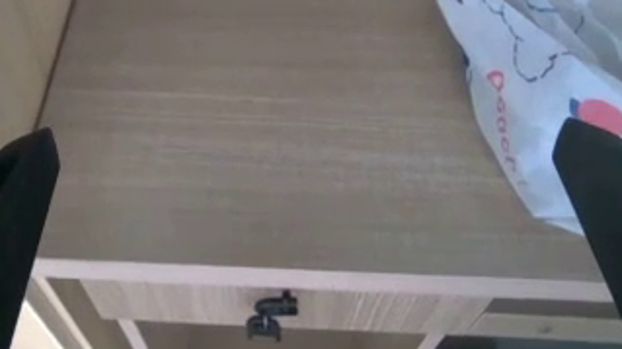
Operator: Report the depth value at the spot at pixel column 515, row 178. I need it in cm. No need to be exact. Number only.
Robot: 41
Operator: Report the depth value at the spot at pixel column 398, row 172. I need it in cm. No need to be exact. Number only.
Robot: 43
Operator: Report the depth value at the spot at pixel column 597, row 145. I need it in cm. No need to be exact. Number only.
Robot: 12
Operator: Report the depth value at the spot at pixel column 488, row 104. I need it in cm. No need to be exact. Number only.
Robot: 42
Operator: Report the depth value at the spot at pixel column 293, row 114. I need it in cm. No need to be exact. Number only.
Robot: 45
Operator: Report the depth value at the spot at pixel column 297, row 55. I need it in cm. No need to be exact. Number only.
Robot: 48
